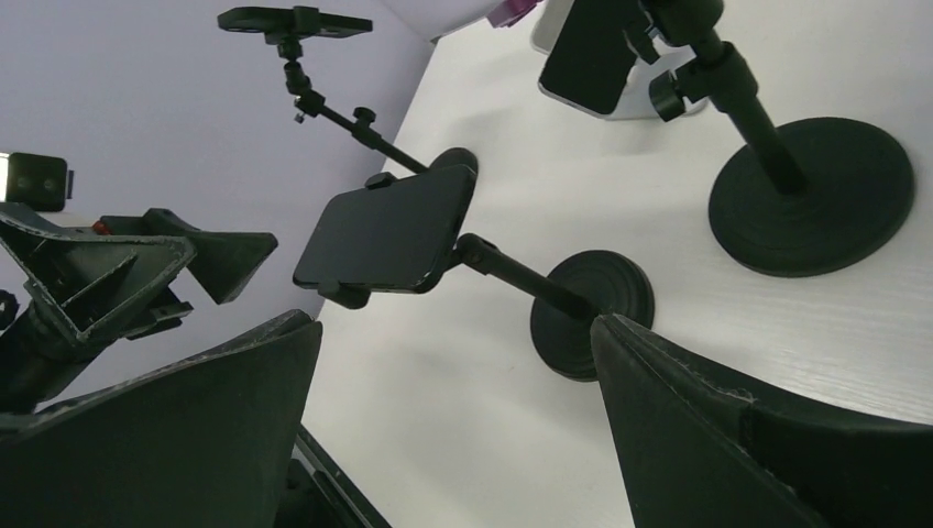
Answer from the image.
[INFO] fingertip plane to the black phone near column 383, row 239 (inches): 3.8
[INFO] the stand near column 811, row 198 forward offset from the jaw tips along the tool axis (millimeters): 139
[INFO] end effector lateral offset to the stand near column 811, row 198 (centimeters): right by 22.1
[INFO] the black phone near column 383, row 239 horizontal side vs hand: left
